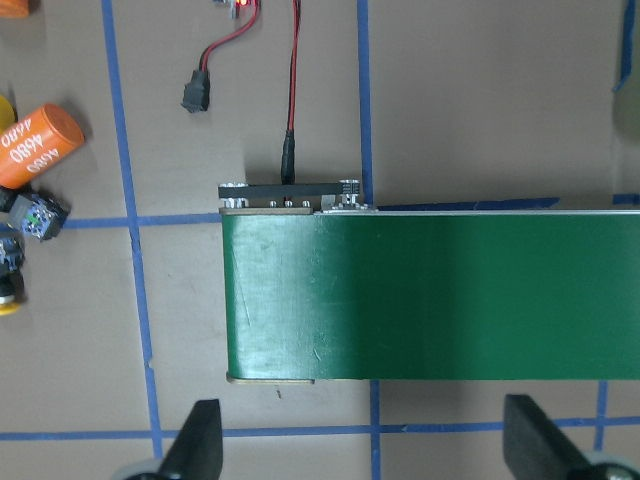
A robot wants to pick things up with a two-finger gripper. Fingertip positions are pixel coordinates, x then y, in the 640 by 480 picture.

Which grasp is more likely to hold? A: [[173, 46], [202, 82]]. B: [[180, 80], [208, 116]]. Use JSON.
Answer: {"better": "B", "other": "finger_hits_object"}

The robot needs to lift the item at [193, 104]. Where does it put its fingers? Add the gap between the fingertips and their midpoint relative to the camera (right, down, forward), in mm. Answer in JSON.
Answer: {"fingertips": [[176, 89], [219, 93]], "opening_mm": 41, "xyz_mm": [-119, -144, 443]}

